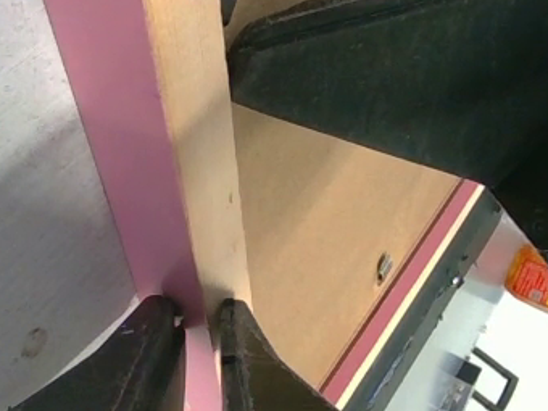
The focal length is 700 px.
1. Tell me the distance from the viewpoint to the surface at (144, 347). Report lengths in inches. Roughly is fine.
roughly 4 in
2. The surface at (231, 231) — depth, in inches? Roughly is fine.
roughly 5 in
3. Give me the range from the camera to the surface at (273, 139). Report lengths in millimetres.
roughly 164 mm
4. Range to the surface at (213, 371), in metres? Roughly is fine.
roughly 0.16 m
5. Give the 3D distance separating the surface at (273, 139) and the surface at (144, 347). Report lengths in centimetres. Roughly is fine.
roughly 7 cm
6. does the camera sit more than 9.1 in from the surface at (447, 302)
yes
